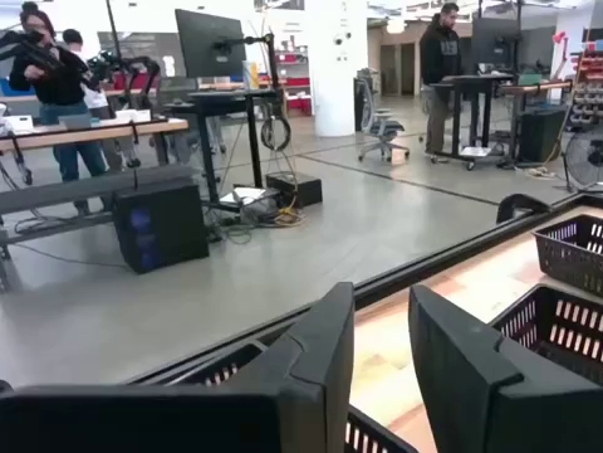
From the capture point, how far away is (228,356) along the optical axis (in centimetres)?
30.6

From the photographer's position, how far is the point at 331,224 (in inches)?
109.27

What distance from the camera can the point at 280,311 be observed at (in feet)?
6.338

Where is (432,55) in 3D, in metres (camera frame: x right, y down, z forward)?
(1.152, -1.493, 3.464)

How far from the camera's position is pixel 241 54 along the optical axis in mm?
2710

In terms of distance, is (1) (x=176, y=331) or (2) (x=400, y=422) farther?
(1) (x=176, y=331)

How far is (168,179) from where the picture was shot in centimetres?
259.5

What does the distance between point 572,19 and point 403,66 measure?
2038 mm

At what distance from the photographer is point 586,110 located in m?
3.356

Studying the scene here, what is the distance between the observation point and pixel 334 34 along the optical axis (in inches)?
178.65

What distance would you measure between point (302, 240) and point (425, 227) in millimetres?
781

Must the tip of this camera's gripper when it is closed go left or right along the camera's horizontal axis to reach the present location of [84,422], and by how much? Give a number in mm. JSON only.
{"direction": "left", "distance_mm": 41}

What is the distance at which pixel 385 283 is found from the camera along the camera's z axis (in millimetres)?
474

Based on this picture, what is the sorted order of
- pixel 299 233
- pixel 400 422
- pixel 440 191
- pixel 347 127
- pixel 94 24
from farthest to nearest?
1. pixel 347 127
2. pixel 94 24
3. pixel 440 191
4. pixel 299 233
5. pixel 400 422

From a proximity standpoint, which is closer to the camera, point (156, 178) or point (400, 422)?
point (400, 422)

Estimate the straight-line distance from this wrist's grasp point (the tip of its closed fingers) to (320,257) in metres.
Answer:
2.271

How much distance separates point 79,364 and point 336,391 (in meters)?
2.069

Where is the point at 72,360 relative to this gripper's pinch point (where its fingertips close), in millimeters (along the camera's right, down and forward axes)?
(-1008, 561, 1747)

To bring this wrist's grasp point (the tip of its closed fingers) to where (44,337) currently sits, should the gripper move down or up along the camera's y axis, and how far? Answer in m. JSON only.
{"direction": "down", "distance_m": 0.517}

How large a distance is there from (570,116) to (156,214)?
355.0 centimetres

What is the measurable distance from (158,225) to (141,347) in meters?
0.823

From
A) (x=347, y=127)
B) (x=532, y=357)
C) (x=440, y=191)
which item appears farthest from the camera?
(x=347, y=127)

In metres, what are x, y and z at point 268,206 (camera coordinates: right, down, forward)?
(-0.241, -0.145, 3.105)

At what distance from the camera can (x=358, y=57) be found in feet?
15.260

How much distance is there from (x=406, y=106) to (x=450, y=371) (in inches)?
220.94

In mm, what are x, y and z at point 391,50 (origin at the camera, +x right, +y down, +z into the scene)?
(1170, -2273, 5185)
